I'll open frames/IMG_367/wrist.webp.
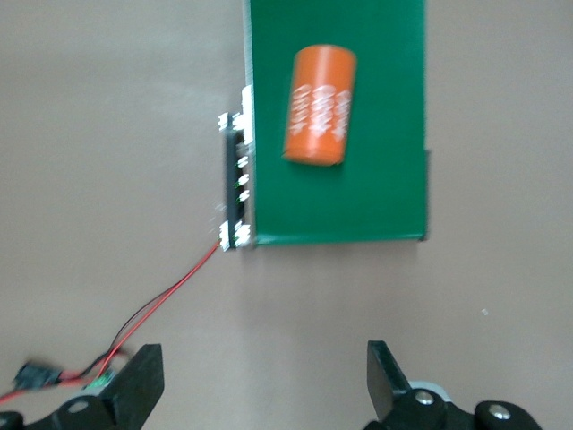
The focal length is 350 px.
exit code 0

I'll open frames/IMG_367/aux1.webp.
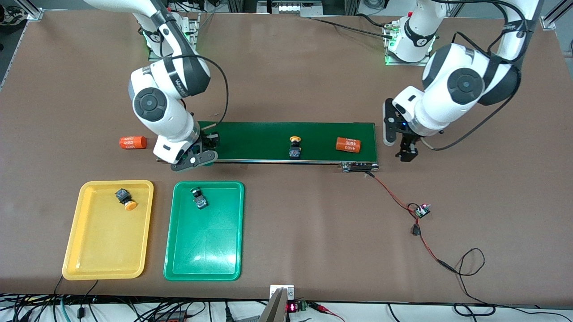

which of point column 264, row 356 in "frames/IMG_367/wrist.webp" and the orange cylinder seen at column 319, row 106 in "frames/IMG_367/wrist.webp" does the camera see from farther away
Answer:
Point column 264, row 356 in "frames/IMG_367/wrist.webp" lies farther out.
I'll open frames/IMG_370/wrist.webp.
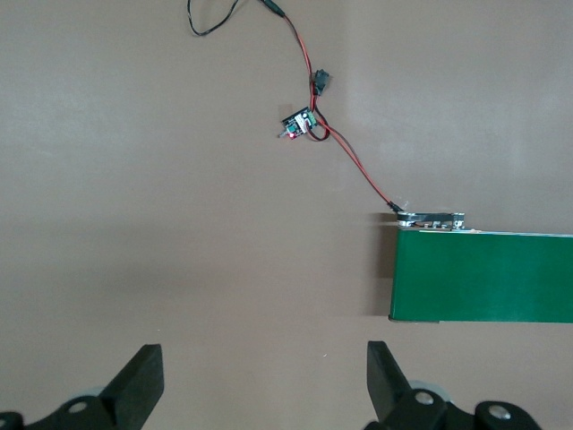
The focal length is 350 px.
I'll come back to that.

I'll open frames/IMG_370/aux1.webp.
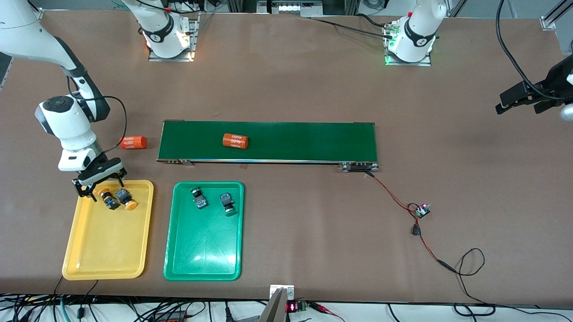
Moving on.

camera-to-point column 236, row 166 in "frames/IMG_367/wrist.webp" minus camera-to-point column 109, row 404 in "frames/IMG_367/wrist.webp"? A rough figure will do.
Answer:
It's 196 mm deeper.
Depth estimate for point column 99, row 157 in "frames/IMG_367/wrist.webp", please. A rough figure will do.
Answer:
Estimated at 348 mm.
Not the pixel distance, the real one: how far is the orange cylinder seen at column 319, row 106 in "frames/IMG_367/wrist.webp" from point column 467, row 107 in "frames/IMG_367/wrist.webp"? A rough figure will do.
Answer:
Around 195 mm, point to point.
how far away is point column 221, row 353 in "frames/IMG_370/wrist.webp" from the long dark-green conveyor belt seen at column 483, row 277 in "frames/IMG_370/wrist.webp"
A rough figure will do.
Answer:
About 473 mm apart.
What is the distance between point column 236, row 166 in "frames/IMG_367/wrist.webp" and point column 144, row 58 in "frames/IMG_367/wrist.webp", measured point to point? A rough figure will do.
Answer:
Roughly 154 mm in a straight line.
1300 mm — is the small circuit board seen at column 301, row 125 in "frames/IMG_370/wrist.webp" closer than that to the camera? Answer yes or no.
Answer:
Yes.
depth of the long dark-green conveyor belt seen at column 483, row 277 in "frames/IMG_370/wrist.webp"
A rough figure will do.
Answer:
Close to 561 mm.
